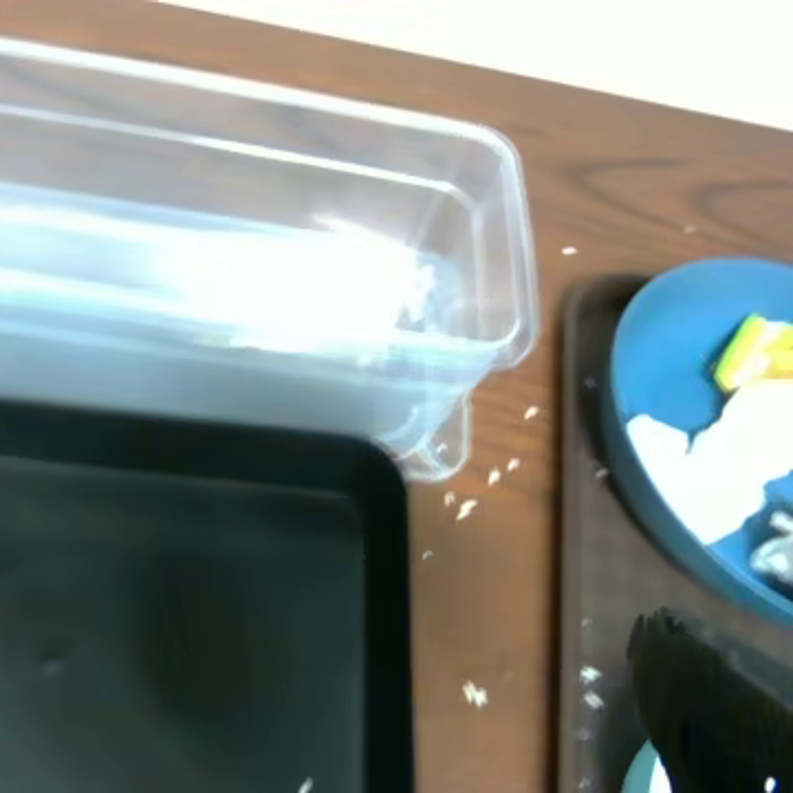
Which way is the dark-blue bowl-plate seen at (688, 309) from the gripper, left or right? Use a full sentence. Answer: In this image, the dark-blue bowl-plate seen at (688, 309) sits on the gripper's right.
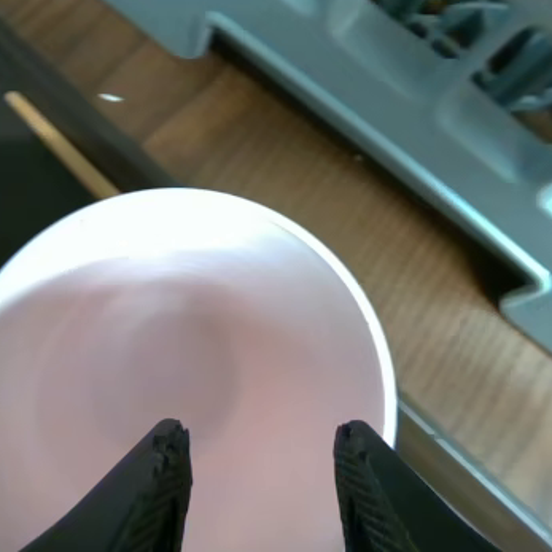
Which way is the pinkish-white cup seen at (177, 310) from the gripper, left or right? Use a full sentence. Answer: In this image, the pinkish-white cup seen at (177, 310) sits on the gripper's left.
